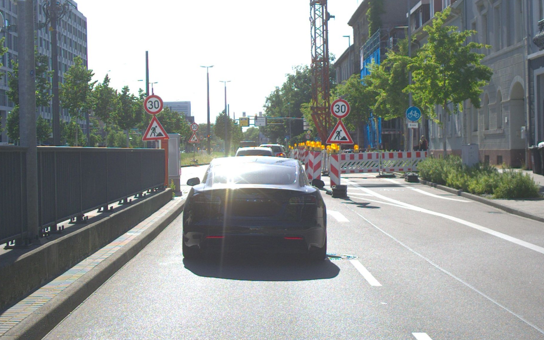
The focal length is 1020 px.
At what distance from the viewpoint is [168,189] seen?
25158 mm

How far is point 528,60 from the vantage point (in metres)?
42.7

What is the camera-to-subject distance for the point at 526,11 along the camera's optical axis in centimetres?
4344

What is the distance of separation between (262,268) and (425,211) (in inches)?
503

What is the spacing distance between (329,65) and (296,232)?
65392 millimetres

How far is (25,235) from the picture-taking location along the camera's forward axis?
998cm

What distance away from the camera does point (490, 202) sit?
28825mm

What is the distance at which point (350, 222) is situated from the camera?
21.6 meters

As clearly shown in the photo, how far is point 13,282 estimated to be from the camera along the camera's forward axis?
8.59 m

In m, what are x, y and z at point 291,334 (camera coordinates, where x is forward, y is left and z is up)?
(8.57, -0.16, -1.37)

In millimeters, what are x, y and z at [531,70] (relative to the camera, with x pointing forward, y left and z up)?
(42192, -10732, 4076)

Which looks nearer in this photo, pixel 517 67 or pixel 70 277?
pixel 70 277

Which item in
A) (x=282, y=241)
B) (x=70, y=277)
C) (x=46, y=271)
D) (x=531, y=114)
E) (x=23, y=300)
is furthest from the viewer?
(x=531, y=114)

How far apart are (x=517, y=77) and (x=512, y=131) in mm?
2500

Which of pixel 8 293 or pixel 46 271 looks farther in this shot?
pixel 46 271

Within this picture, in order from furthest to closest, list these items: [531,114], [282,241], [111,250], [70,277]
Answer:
[531,114]
[111,250]
[282,241]
[70,277]

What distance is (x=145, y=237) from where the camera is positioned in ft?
52.2

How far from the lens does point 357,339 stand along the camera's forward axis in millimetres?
8431

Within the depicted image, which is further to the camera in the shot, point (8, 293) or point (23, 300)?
point (23, 300)

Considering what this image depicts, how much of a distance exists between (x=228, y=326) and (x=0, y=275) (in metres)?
2.01

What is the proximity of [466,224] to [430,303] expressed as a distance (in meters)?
11.5

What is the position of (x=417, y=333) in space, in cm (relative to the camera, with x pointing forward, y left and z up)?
(873, -124, -139)

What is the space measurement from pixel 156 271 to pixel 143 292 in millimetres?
1920
